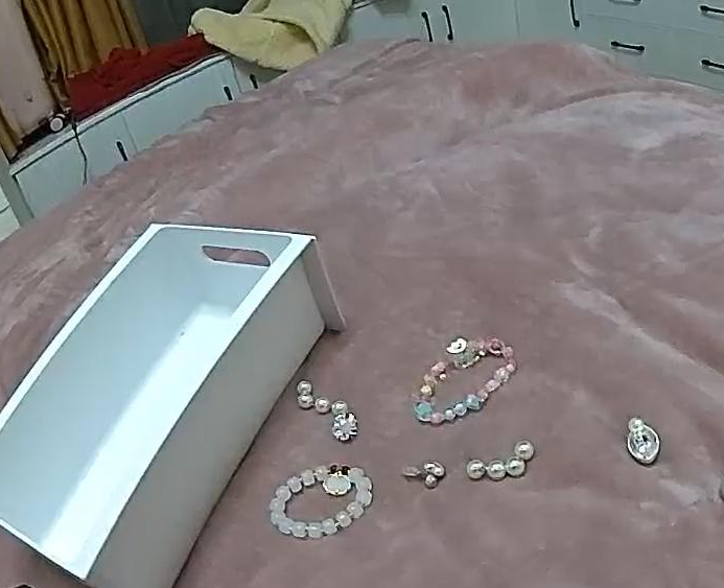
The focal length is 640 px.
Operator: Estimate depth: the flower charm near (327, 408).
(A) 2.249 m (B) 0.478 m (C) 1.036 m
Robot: B
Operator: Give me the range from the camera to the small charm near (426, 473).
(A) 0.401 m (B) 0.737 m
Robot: A
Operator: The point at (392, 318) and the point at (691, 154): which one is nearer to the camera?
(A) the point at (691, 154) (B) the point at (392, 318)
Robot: B
